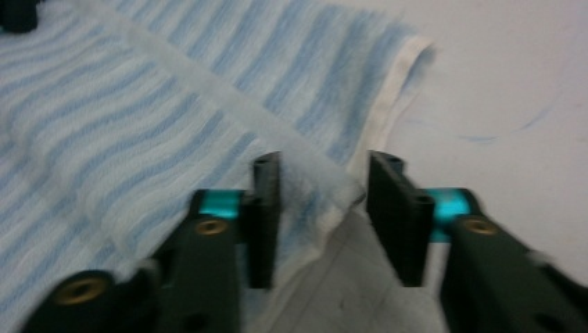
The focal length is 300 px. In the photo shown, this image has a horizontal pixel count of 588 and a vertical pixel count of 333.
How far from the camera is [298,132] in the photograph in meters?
0.108

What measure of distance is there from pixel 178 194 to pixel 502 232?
0.092 meters

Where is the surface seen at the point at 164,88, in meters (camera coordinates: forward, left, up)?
(0.144, 0.062, 0.037)

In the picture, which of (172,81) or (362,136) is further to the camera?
(172,81)

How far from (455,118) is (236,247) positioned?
10.8 cm

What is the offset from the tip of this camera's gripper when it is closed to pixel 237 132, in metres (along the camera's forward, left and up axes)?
(0.003, 0.030, 0.019)

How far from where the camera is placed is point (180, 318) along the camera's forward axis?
46mm

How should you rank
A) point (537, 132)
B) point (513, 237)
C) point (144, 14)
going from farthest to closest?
1. point (144, 14)
2. point (537, 132)
3. point (513, 237)

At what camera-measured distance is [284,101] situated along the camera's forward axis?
11.8cm

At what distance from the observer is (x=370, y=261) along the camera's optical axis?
0.342 feet

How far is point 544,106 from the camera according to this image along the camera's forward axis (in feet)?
0.399

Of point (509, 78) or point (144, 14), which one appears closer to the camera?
point (509, 78)

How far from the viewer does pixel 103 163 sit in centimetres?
11.5

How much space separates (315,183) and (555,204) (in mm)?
84

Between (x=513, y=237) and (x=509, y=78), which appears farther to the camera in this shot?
(x=509, y=78)

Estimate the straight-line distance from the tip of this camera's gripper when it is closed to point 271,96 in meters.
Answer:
0.040

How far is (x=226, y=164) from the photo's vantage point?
108 mm

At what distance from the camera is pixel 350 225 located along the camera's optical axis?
0.330ft

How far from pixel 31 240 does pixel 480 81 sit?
18.8 centimetres

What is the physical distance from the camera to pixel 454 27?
0.148 m

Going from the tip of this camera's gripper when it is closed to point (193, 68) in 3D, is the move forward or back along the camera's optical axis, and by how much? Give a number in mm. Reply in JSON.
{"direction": "forward", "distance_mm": 33}

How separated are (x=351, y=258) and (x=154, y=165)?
0.261 feet

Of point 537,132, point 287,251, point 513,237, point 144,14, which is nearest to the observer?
point 513,237

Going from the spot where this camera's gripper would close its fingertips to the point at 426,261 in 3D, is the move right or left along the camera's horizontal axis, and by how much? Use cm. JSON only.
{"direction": "right", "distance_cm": 2.2}

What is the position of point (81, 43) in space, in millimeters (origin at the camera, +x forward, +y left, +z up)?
(178, 126, 73)

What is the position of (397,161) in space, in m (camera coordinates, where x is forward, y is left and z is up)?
(0.086, -0.030, 0.001)

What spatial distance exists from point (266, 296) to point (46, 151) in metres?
0.110
